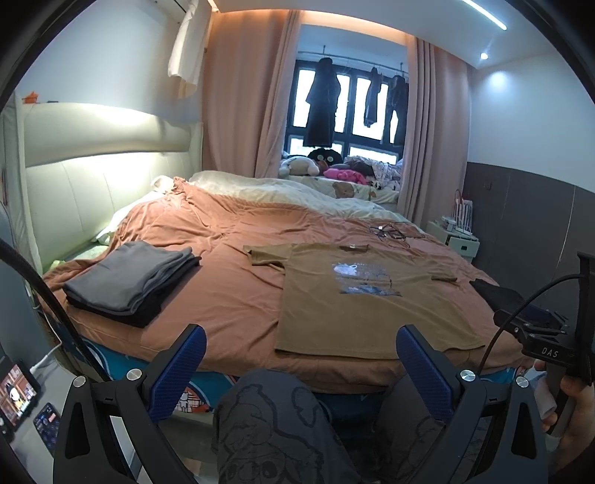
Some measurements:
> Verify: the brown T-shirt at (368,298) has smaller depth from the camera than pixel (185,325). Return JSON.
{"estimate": false}
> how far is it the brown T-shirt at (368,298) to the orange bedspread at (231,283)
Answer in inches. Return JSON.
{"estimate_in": 14.5}
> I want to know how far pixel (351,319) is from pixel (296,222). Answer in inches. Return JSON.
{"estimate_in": 31.9}
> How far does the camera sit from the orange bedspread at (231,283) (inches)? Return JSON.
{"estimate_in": 23.5}
